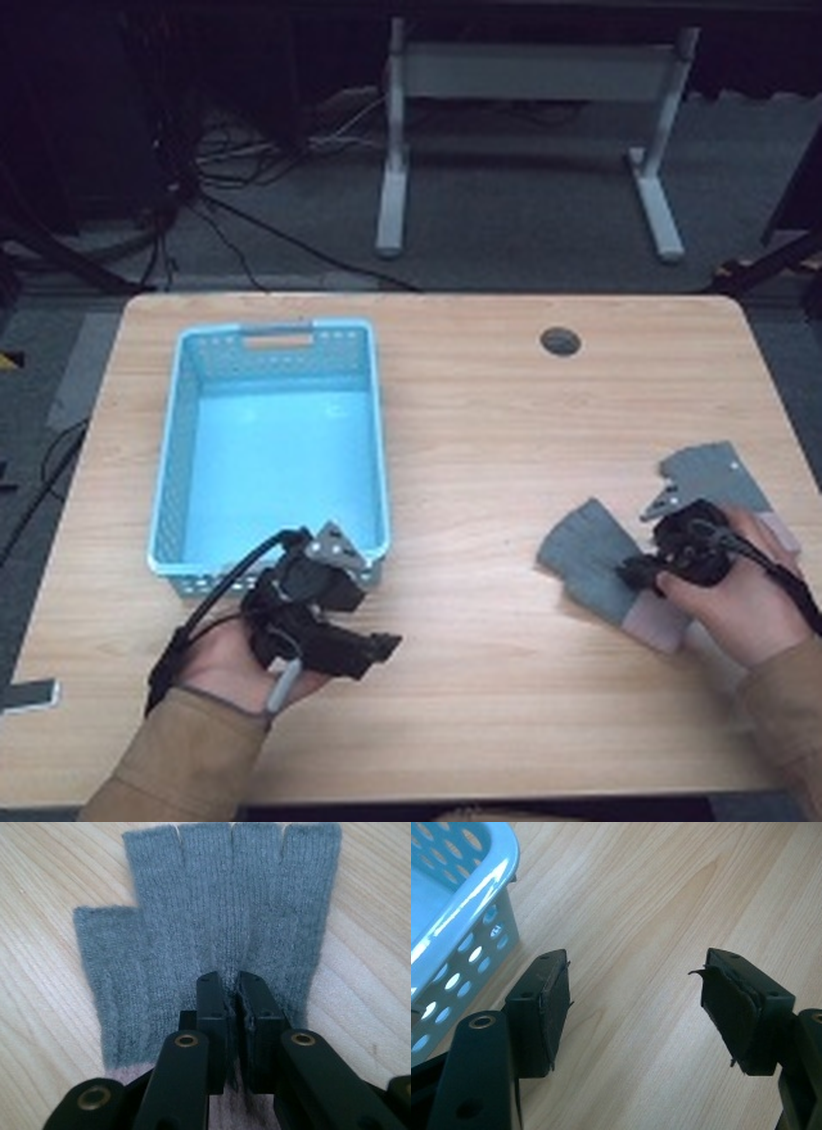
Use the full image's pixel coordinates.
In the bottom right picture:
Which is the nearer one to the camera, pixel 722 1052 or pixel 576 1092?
pixel 576 1092

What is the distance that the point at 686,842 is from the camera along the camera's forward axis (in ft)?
0.695

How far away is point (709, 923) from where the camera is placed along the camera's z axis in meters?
0.195

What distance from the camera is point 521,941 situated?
169mm

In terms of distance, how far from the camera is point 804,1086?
6.6 centimetres

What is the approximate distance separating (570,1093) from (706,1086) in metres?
0.080

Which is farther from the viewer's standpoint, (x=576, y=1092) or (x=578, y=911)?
(x=578, y=911)

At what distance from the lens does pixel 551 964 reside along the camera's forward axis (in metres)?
0.095

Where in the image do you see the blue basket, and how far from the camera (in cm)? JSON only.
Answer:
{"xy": [467, 904], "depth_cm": 8.4}

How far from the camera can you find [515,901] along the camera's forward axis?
0.176 m

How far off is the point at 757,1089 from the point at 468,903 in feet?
0.595

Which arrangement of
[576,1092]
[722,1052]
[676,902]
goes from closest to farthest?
[576,1092] → [722,1052] → [676,902]

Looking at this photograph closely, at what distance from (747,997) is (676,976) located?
0.102 metres

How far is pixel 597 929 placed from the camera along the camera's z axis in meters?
0.180

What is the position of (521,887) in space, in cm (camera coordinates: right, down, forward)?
(-6.1, -5.7, 17.9)

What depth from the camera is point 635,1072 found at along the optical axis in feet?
0.524

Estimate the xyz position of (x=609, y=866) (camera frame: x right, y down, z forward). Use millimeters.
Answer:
(-5, -77, 194)

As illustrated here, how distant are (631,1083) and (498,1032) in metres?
0.109
